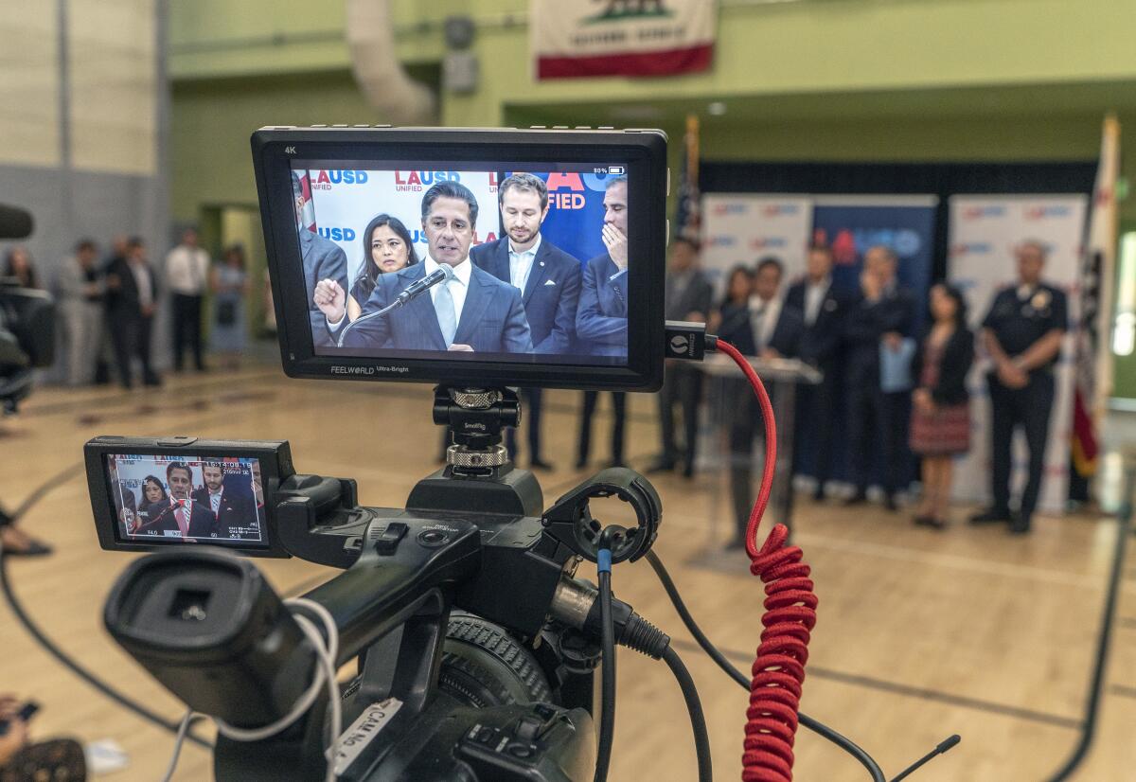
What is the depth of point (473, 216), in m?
0.93
